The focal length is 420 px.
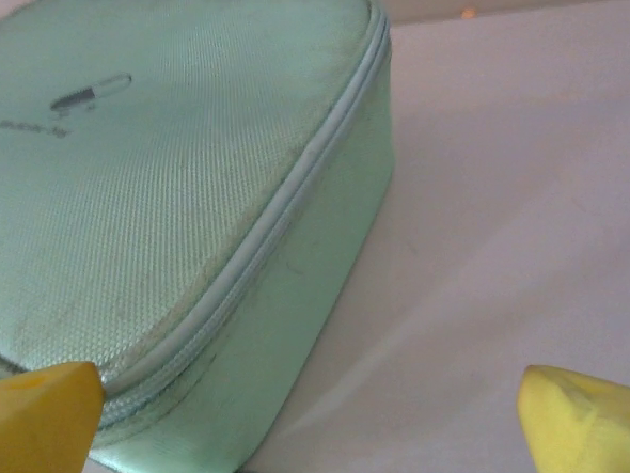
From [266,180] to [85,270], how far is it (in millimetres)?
58

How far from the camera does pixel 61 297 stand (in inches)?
4.44

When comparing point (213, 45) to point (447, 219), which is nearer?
point (213, 45)

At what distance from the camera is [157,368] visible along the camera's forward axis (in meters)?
0.100

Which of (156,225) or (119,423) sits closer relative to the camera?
(119,423)

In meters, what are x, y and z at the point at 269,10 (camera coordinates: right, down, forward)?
(-0.023, -0.116, 0.213)

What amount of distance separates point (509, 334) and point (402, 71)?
0.748ft

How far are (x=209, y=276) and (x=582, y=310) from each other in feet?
0.535

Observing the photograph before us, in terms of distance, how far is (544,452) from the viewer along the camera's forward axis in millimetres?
86

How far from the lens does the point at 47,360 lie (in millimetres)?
101

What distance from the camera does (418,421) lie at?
0.164 m

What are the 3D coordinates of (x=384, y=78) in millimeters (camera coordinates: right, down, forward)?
(30, -69, 183)

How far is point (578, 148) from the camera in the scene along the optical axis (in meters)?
0.247

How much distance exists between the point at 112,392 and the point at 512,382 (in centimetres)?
14.7

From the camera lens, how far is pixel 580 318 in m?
0.181

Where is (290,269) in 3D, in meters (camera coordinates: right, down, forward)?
(-0.008, 0.011, 0.140)

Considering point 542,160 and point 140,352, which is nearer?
point 140,352

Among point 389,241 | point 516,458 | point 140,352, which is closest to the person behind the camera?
point 140,352

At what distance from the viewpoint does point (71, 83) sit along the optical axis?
20.1 cm

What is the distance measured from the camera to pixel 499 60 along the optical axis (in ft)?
1.046

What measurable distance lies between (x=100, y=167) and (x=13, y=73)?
0.123m

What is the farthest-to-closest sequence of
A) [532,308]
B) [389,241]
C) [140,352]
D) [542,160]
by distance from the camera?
[542,160] > [389,241] > [532,308] > [140,352]

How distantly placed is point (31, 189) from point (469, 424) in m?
0.184
